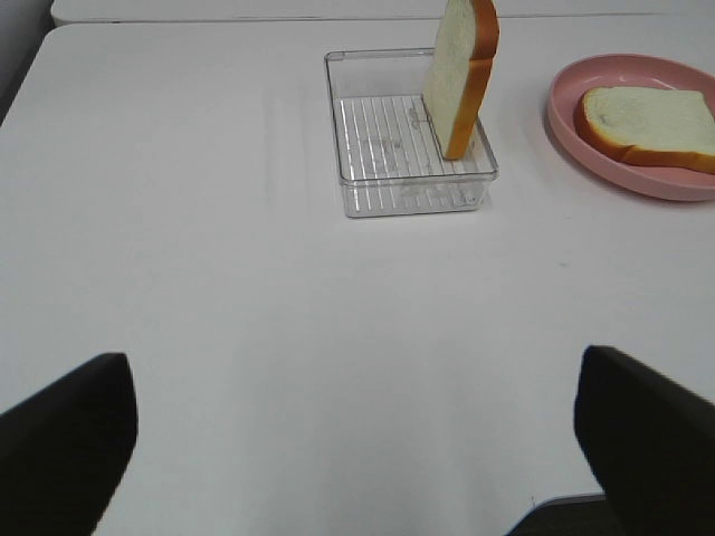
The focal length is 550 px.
(1) If I want the jaws centered on the bread slice near column 467, row 34 vertically in the wrist view, how far up or down do I go? Use cm.
Solution: Up by 7.2 cm
(2) What is the projected distance from the fingertips to the bread slice near column 467, row 34 along the approach direction? Use cm.
Solution: About 38.4 cm
(3) The bread slice near column 467, row 34, left of the hand or right of it?
Solution: Right
